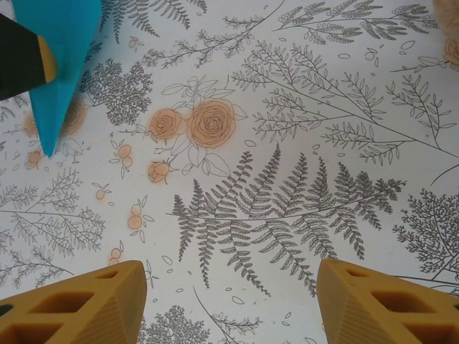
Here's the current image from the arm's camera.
Counting only the direction the gripper points, the paper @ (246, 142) is ahead of the jaw tips by 0.128 m.
Relative to the jaws, the side-to-side position of the paper is 0.011 m right.
